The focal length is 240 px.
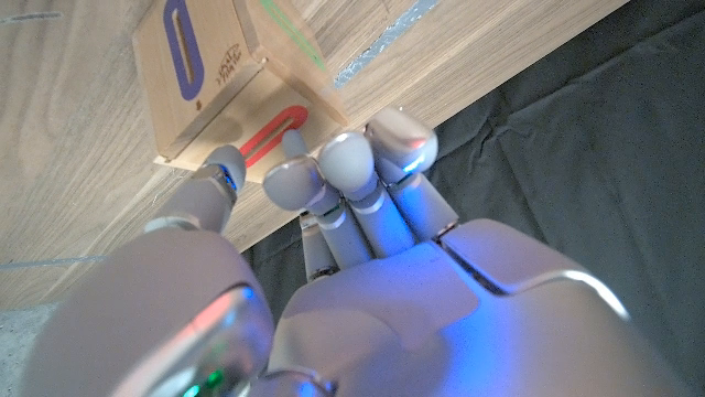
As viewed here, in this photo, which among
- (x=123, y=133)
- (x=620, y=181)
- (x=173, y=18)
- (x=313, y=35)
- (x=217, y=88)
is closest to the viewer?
(x=217, y=88)

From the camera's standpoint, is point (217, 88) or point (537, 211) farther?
point (537, 211)

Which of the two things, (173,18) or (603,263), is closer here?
(173,18)

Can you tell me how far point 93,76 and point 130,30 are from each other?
0.046 meters

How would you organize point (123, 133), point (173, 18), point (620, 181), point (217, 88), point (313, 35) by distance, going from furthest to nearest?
1. point (620, 181)
2. point (123, 133)
3. point (313, 35)
4. point (173, 18)
5. point (217, 88)

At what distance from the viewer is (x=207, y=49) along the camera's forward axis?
0.391ft

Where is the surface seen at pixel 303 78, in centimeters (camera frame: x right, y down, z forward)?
(-2.3, -6.2, 13.2)

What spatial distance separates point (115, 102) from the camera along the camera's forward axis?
0.631 ft

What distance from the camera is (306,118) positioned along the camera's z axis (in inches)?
6.06

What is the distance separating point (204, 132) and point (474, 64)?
0.367 metres

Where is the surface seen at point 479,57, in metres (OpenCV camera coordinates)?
(0.184, -0.187, 0.340)

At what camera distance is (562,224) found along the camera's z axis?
417 millimetres

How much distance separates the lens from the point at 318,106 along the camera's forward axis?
0.489 feet

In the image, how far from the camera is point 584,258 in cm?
40.5

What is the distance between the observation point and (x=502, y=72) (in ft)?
1.320

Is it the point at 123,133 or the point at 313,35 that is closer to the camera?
the point at 313,35

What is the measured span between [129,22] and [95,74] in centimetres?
4.8

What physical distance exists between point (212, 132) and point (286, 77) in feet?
0.166

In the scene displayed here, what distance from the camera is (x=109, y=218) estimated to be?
313mm

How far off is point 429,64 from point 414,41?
0.052 meters

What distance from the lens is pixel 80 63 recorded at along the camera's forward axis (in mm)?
162

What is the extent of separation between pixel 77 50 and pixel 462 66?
1.278 ft

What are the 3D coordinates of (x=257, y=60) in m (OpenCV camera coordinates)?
(-0.039, -0.058, 0.107)
